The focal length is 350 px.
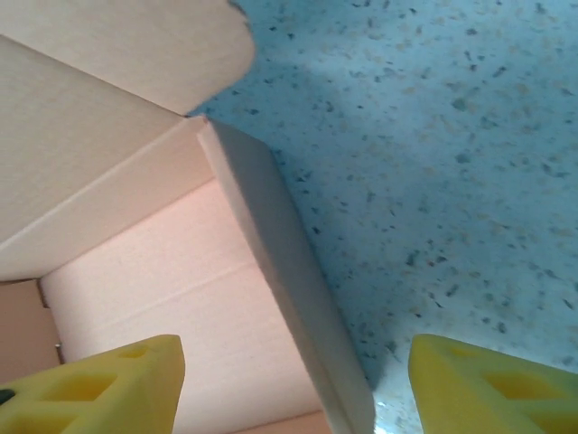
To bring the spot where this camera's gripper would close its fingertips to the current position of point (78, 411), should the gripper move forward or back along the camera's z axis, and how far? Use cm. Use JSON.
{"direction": "back", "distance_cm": 3.5}

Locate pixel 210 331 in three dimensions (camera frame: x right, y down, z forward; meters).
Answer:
(-0.033, 0.046, 0.145)

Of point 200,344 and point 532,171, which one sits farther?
point 200,344

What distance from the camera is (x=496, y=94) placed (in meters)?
0.110

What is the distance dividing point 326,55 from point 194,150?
0.061 meters

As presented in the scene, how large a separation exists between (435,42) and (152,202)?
117 millimetres

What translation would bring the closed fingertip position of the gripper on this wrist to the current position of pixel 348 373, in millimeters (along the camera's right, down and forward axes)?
(17, 13, 17)

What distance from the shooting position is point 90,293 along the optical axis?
0.167 metres

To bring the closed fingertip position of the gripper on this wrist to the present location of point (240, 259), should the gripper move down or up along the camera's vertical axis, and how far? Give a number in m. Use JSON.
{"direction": "up", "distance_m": 0.019}

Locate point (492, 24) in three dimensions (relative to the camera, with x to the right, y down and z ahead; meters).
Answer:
(0.063, -0.061, 0.109)

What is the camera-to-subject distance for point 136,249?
15.6 cm

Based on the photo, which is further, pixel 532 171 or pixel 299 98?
pixel 299 98

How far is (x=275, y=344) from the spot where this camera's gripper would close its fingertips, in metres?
0.045

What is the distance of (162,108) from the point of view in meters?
0.083

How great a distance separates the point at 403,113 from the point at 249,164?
0.055 m

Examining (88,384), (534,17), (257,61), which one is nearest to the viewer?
(88,384)

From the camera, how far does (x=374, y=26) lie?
12.2cm

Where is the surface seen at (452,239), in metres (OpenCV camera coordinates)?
(0.053, 0.006, 0.115)

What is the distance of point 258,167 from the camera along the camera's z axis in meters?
0.114

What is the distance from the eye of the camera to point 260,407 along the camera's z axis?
0.137 m

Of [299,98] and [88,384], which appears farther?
[299,98]

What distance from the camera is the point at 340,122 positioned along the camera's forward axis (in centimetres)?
12.7

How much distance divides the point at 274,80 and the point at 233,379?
4.70 inches

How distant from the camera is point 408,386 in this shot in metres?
0.121

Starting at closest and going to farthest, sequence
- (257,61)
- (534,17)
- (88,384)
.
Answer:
(88,384), (534,17), (257,61)

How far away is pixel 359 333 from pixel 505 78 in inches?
3.78

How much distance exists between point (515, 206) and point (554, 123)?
1.05 inches
